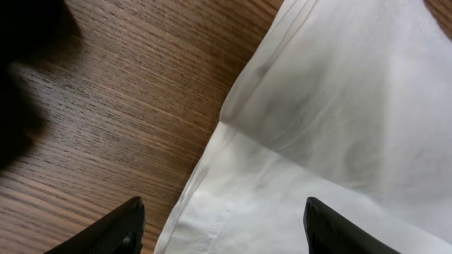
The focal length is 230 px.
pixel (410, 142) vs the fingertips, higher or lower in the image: higher
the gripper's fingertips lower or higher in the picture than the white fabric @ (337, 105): lower
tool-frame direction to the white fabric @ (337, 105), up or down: up
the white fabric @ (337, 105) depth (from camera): 109 millimetres
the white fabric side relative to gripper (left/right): right
